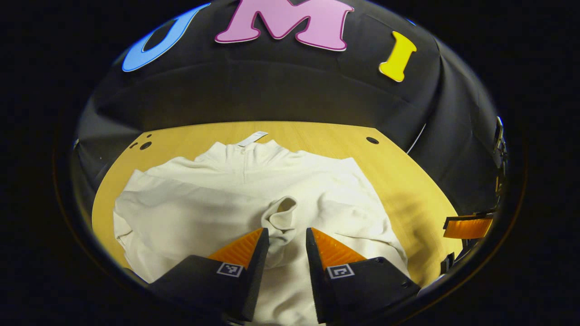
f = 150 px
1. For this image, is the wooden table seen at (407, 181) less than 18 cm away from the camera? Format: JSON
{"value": false}
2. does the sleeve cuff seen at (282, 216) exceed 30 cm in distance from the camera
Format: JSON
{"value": false}
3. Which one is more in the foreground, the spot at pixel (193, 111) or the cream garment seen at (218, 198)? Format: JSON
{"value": "cream garment seen at (218, 198)"}
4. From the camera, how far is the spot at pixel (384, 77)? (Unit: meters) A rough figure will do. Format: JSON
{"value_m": 0.34}
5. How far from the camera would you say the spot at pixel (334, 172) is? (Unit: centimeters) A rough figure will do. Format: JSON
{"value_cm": 29}
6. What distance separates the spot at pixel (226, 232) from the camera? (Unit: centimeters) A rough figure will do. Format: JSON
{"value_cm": 16}
